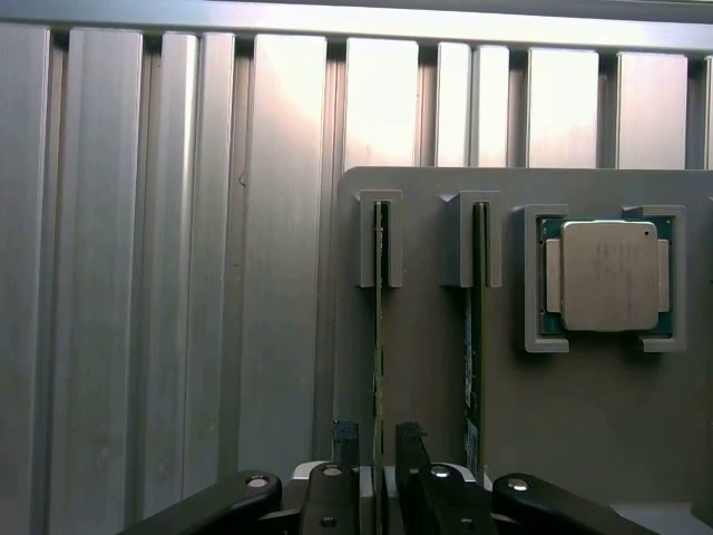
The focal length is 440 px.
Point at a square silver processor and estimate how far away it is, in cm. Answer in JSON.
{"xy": [609, 256], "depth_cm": 16.8}
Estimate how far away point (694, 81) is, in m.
0.195
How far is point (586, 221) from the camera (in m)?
0.182
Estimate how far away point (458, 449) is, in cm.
17.9
